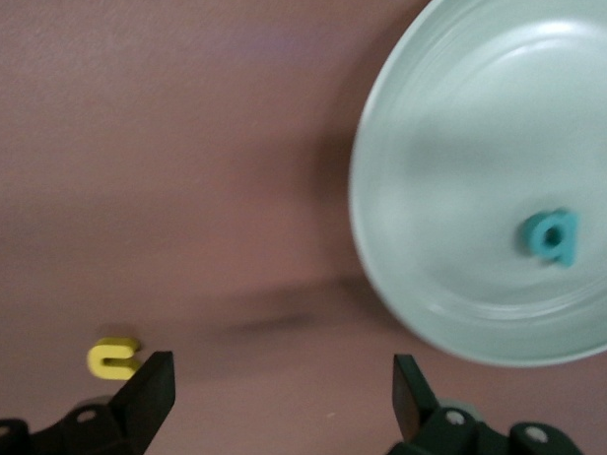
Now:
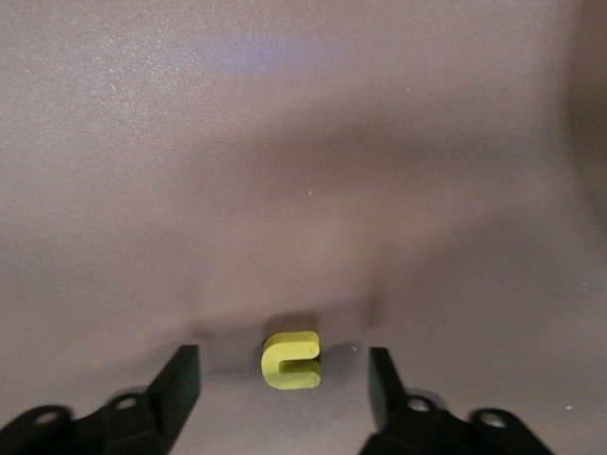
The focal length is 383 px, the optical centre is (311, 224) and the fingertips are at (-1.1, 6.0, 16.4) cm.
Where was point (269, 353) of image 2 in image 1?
[95, 351]
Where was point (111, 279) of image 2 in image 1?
out of view
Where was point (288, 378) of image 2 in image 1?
[107, 370]
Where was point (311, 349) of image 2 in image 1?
[126, 351]
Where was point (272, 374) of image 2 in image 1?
[95, 366]
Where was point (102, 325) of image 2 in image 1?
out of view
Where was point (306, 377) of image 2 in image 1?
[123, 371]
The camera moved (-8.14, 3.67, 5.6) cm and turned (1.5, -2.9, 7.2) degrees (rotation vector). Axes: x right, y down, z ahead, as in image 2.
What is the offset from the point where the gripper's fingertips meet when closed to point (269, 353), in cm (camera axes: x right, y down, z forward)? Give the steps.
In image 1: (95, 351)
Lens distortion: small
Corrected for the turn = (95, 351) rotated by (-1.5, 2.9, -7.2) degrees = (136, 383)
Disparity in x = 136 - 269 = -133 px
Pixels from centre = 136 - 311 = -175 px
Depth = (focal length * move right - pixels from centre * move ahead) / disparity = (383 * (-8.14) - (-175) * 5.6) / (-133) = (-3117.62 - (-980)) / (-133) = -2137.62 / (-133) = 16.1 cm
Right of the camera = (x - centre x) * depth / focal length = (269 - 311) * 16.1 / 383 = -1.8 cm
Down from the camera = (y - centre y) * depth / focal length = (353 - 224) * 16.1 / 383 = 5.4 cm
Offset = (right, down, depth) - fingertips = (-1.8, 5.4, 16.1) - (-1.1, 6.0, 16.4) = (-0.7, -0.6, -0.3) cm
If I closed now, would that point be between the fingertips? yes
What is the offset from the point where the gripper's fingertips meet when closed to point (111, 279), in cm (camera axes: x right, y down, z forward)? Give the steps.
In image 1: out of view, so can't triangulate
Depth: about 15.1 cm
Right of the camera = (x - centre x) * depth / focal length = (111 - 311) * 15.1 / 383 = -7.9 cm
Down from the camera = (y - centre y) * depth / focal length = (279 - 224) * 15.1 / 383 = 2.2 cm
Offset = (right, down, depth) - fingertips = (-7.9, 2.2, 15.1) - (-1.1, 6.0, 16.4) = (-6.8, -3.8, -1.3) cm
If I closed now, would that point be between the fingertips? no
